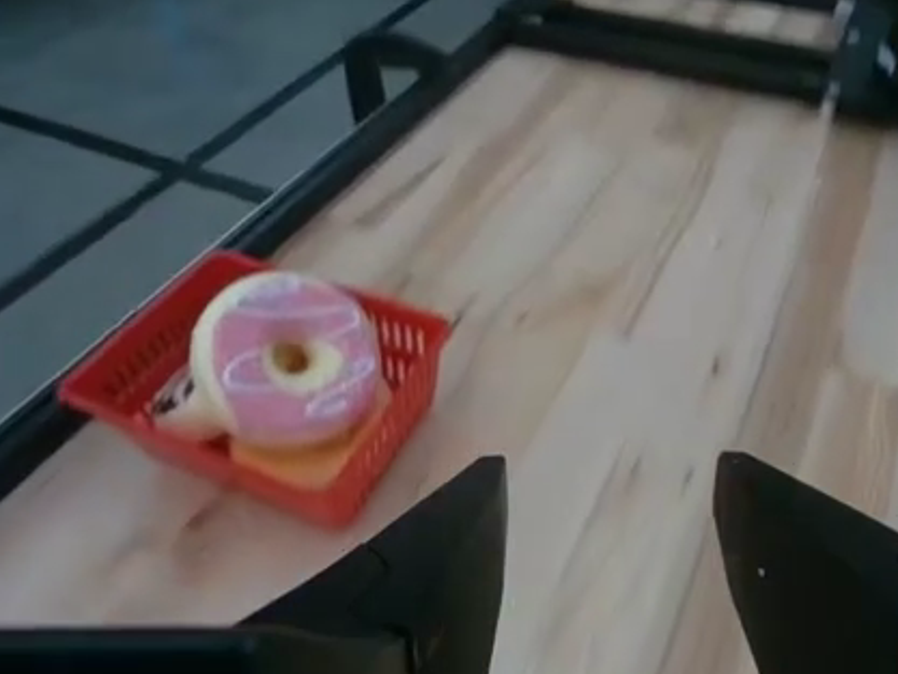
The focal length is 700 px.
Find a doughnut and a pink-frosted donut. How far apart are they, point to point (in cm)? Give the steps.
Doughnut: at (304, 468), depth ~ 31.4 cm
Pink-frosted donut: at (285, 352), depth ~ 31.5 cm
Offset in the image plane ~ 5.3 cm
Depth offset = 31.5 - 31.4 = 0.1 cm
Distance = sqrt(offset in the image plane**2 + depth offset**2) = sqrt(5.3**2 + 0.1**2) = 5.3 cm
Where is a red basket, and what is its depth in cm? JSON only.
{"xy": [113, 384], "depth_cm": 33.8}
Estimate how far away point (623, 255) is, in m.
0.470
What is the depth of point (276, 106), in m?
2.311
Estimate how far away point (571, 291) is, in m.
0.447
